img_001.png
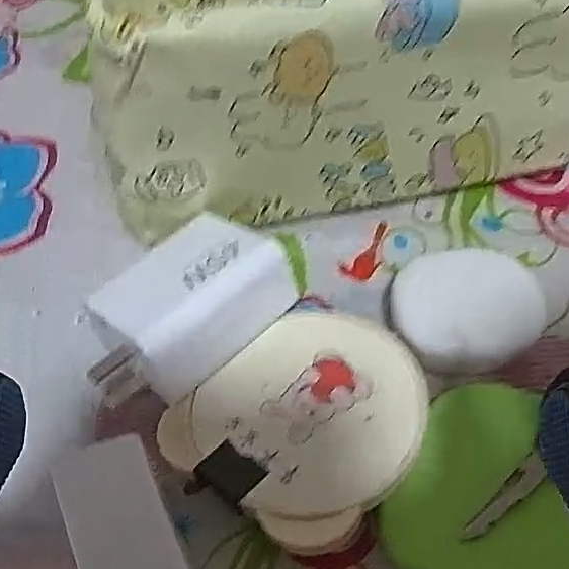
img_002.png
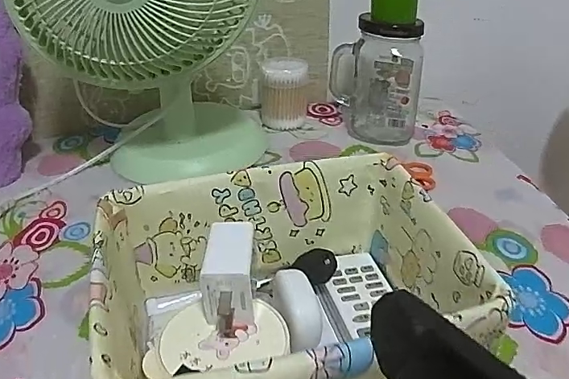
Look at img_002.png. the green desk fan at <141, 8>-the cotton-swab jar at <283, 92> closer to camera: the green desk fan
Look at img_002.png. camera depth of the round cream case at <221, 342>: 0.27 meters
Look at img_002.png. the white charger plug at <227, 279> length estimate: 0.06 meters
